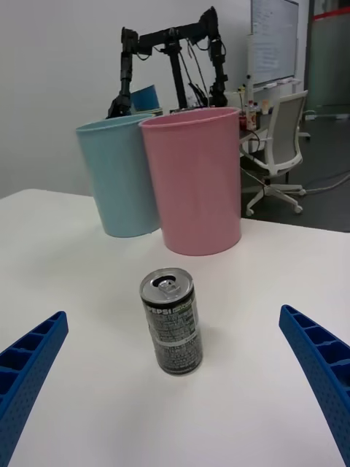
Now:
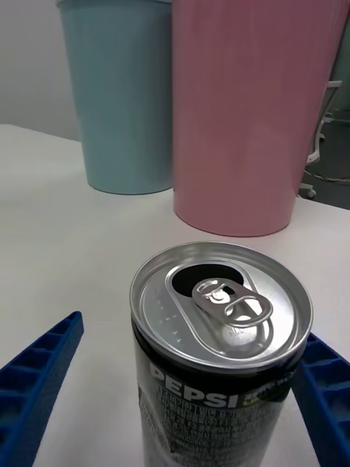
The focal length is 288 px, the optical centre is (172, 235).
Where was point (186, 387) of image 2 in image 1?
[157, 309]
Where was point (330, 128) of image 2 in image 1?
[313, 124]
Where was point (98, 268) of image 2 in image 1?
[122, 287]
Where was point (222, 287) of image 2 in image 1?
[168, 282]
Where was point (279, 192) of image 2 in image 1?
[222, 224]
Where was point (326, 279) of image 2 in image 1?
[252, 273]
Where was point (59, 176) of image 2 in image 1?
[83, 230]
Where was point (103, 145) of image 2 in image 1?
[111, 208]
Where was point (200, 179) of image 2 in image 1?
[174, 224]
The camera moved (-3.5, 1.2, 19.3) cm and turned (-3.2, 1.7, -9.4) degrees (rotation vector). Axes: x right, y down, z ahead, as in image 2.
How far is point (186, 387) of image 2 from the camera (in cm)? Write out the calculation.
Match in image 1: (157, 309)
Lens distortion: small
Without the rotation = (157, 309) rotated by (3.2, -1.7, 9.4) degrees = (138, 288)
Parallax in y = 288 - 387 = -99 px
Pixels from centre = 288 - 235 = 53 px
Depth = (focal length * move down - pixels from centre * move ahead) / parallax = (288 * 1.2 - 53 * 19.3) / (-99) = (345.6 - 1022.9) / (-99) = -677.3 / (-99) = 6.8 cm
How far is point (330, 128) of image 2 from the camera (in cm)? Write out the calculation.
Match in image 1: (313, 124)
Lens distortion: small
Without the rotation = (313, 124) rotated by (3.2, -1.7, 9.4) degrees = (323, 131)
Parallax in x = 323 - 330 = -7 px, too small to triangulate
Depth ≈ 538.2 cm
